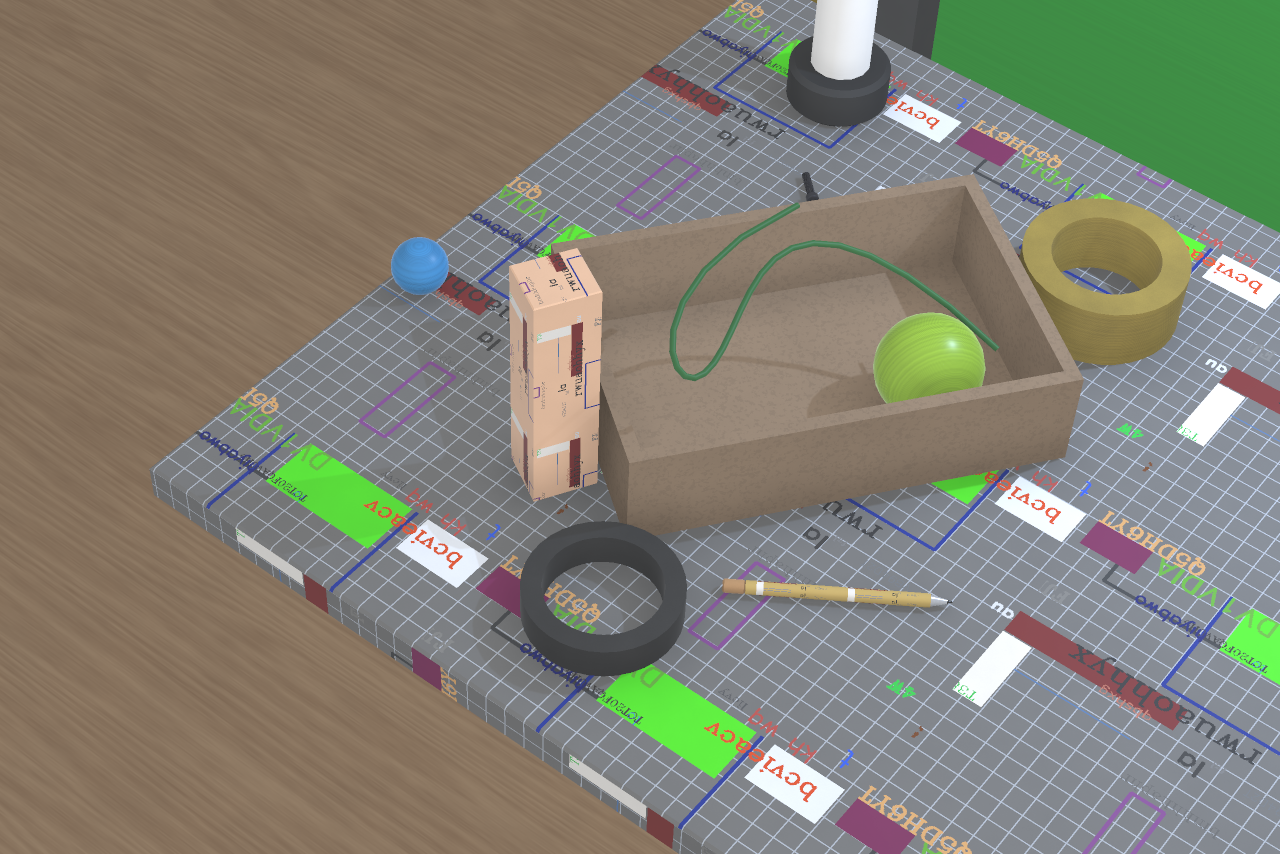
Q: Need to know if the surface at (x=814, y=68) is further from the camera than the pen near (x=832, y=593). Return a boolean.
A: true
Q: Give an estimate of the distance between the surface at (x=1239, y=456) and the surface at (x=845, y=39).
A: Close to 0.42 m.
Q: Quick one: depth of the surface at (x=1019, y=353)?
A: Its depth is about 1.63 m.
Q: Not the pixel distance, the real one: how far is the box near (x=555, y=372) from the surface at (x=814, y=68)?
A: The distance is about 0.44 m.
Q: Which is further into the scene, the box near (x=555, y=372) or the surface at (x=59, y=768)?
A: I think the surface at (x=59, y=768).
Q: Tell me which of the surface at (x=205, y=149) and the surface at (x=897, y=151) sits nearer to the lens.
A: Closer: the surface at (x=897, y=151)
